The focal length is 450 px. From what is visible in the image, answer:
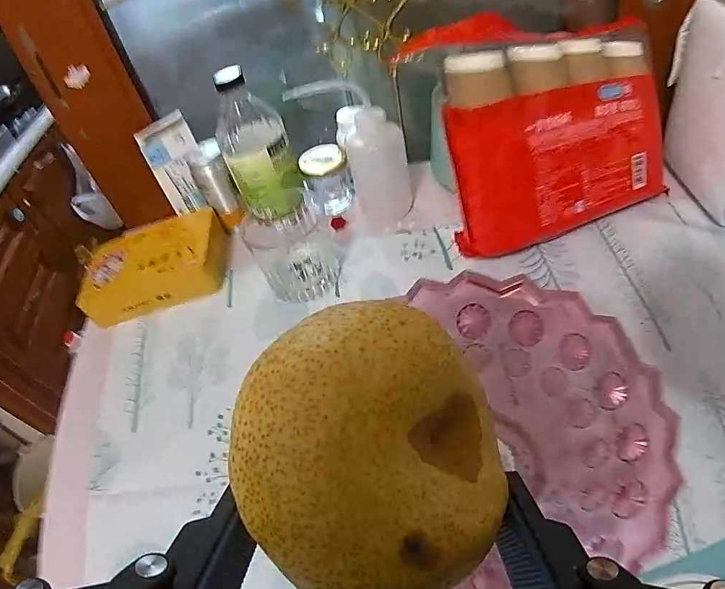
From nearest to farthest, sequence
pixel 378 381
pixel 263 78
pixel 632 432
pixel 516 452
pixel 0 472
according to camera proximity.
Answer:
pixel 378 381, pixel 632 432, pixel 516 452, pixel 263 78, pixel 0 472

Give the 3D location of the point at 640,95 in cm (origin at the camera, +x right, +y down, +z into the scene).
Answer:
(29.1, -22.8, 37.6)

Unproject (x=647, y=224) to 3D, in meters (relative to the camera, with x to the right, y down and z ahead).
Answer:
(0.335, -0.097, 0.448)

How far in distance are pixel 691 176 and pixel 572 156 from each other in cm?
22.9

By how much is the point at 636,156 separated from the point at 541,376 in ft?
0.932

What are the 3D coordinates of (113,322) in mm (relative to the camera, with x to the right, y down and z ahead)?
(-306, 24, 486)

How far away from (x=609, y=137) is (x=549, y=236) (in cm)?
12.8

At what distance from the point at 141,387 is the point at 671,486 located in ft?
1.590

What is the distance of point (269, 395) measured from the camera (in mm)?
85

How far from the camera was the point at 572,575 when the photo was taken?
0.214ft

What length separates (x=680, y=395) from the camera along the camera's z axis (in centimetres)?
31.8

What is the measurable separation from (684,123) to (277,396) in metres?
0.594

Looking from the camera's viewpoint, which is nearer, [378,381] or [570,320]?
[378,381]

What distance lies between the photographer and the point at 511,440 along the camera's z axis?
32.2 centimetres

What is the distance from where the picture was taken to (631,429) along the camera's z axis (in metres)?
0.267

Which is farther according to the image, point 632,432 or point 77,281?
point 77,281

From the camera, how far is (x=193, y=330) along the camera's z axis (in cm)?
45.7

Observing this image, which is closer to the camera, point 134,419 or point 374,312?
point 374,312

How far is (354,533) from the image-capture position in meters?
0.073

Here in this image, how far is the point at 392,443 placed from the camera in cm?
7.9

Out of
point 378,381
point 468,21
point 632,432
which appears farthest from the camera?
point 468,21

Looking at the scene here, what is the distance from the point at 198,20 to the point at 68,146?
139.7cm

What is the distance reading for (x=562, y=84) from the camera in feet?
1.186
